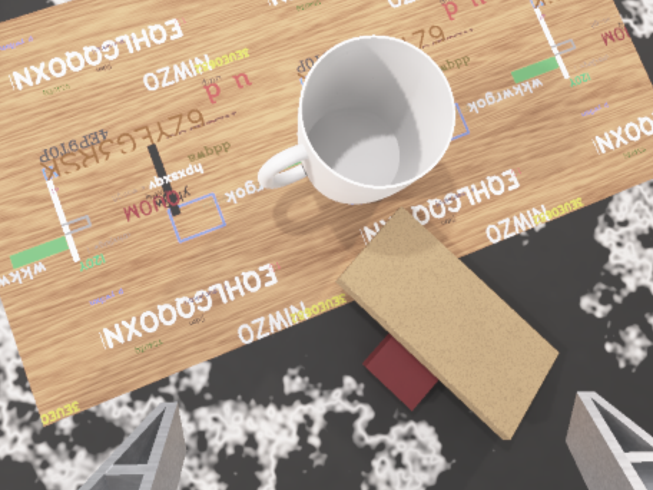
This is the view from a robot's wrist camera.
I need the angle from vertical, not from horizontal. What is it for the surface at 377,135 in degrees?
90°
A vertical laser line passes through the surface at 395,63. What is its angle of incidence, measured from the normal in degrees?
89°
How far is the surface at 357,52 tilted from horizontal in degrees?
89°
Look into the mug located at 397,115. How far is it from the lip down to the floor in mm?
113 millimeters
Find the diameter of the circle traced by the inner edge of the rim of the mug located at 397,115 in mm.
90 millimeters
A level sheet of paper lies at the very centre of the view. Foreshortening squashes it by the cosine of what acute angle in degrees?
7°
